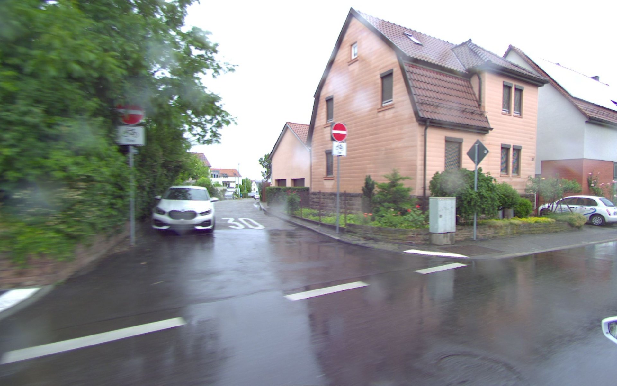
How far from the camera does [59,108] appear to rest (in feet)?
18.5

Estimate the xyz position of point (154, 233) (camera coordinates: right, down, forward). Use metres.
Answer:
(-4.44, 1.04, 8.98)

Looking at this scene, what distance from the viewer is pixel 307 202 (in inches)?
751

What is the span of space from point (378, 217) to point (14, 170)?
29.1 feet

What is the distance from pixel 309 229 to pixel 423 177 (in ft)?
16.0

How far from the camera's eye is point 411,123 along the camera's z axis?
12.2 m

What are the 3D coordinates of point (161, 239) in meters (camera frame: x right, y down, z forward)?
(-4.24, 1.20, 9.01)

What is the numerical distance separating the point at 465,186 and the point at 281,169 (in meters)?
18.9

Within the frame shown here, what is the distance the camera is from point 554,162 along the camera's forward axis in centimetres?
2054

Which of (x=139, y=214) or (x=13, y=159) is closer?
(x=13, y=159)

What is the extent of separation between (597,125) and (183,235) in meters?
25.6

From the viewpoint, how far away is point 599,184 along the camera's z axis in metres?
21.1

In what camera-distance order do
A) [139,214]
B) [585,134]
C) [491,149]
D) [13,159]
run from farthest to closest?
1. [585,134]
2. [491,149]
3. [139,214]
4. [13,159]

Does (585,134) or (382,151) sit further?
(585,134)

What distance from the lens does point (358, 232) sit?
9782 mm

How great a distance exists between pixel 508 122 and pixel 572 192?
704 cm

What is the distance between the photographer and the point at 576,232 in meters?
12.5

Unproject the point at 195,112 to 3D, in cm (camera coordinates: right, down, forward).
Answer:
(-332, -229, 910)

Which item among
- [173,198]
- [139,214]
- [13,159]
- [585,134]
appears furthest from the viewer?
[585,134]

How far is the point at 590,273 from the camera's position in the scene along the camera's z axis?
19.6 metres

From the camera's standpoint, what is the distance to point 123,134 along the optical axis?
24.8 feet

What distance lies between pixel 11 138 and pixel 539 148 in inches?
1020
